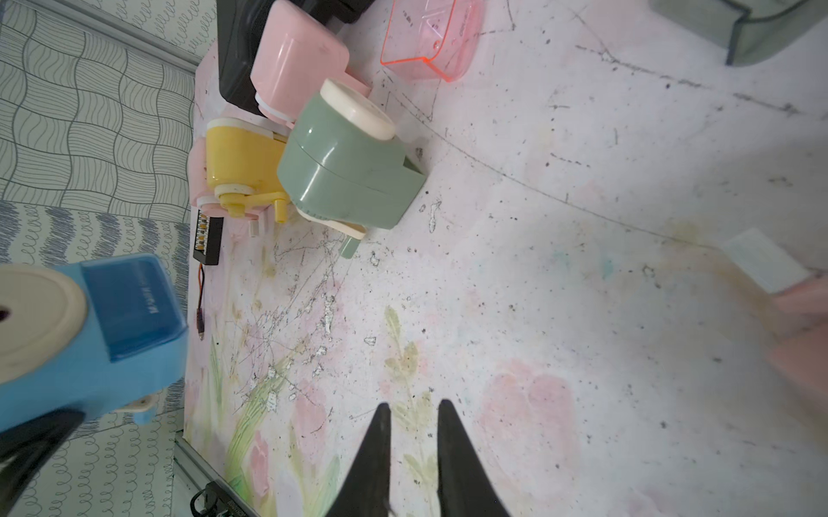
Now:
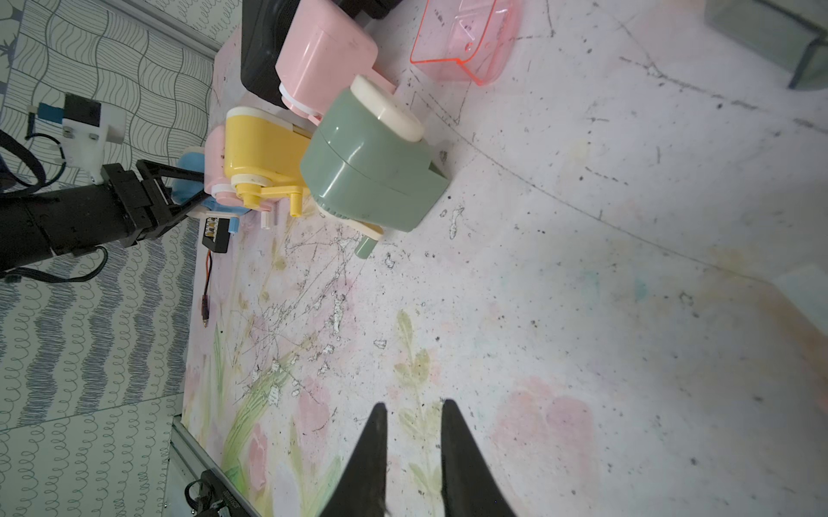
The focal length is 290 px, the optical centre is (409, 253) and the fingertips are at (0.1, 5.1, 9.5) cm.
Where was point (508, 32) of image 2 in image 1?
[472, 28]
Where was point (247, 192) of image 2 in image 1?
[231, 202]
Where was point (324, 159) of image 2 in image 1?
[300, 163]
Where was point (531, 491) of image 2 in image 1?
[518, 470]
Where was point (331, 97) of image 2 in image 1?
[304, 102]
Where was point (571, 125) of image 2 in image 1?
[535, 114]
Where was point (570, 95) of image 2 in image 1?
[533, 85]
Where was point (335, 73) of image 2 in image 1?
[307, 79]
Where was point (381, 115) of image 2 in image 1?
[350, 116]
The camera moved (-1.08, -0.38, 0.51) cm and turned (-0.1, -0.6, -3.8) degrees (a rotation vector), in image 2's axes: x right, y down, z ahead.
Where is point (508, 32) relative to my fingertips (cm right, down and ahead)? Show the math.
Match in image 1: (472, 28)
Lens distortion: small
Corrected for the turn = (472, 28) rotated by (0.1, 0.6, 3.8) degrees = (490, 31)
Parallax in x = 490 − 508 = -18 px
Pixels from centre = 490 − 409 = 81 px
Depth = (focal length × move right − pixels from centre × move ahead) ÷ parallax = (290 × (-1.08) − 81 × 0.51) ÷ (-18) = (-313.2 − 41.31) ÷ (-18) = -354.51 ÷ (-18) = 19.7 cm
Right of the camera ≈ 6.7 cm
Down from the camera ≈ -14.0 cm
Offset = (right, down, depth) − fingertips = (6.7, -14.0, 19.7) − (0.1, 5.1, 9.5) = (6.6, -19.1, 10.2) cm
Would closing now pinch that exact spot? no
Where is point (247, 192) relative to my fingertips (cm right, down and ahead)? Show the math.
Match in image 1: (231, 202)
Lens distortion: small
Corrected for the turn = (231, 202) rotated by (0.1, 0.6, 3.8) degrees = (239, 190)
Parallax in x = 239 − 247 = -8 px, too small to triangulate
Depth ≈ 26.9 cm
Right of the camera ≈ -15.1 cm
Down from the camera ≈ -5.2 cm
Offset = (right, down, depth) − fingertips = (-15.1, -5.2, 26.9) − (0.1, 5.1, 9.5) = (-15.2, -10.3, 17.4) cm
Would closing now pinch that exact spot? no
